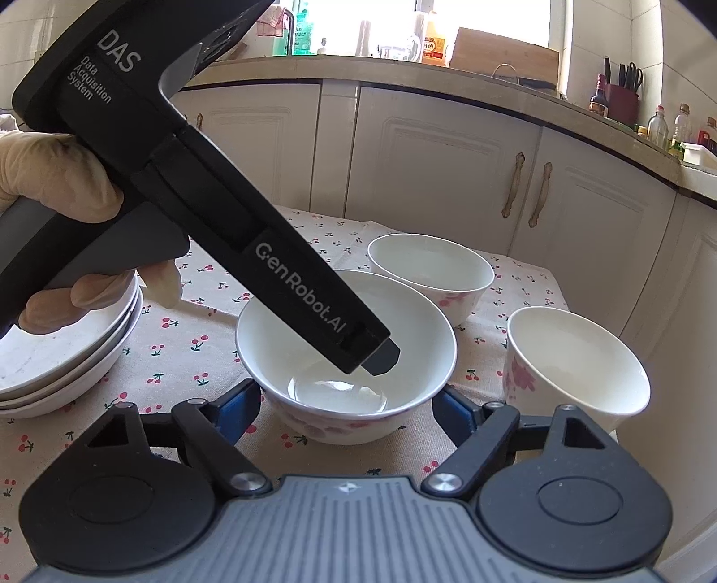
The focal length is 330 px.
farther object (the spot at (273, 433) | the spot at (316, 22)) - The spot at (316, 22)
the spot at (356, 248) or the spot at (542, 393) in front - The spot at (542, 393)
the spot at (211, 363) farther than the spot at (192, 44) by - 14.8 centimeters
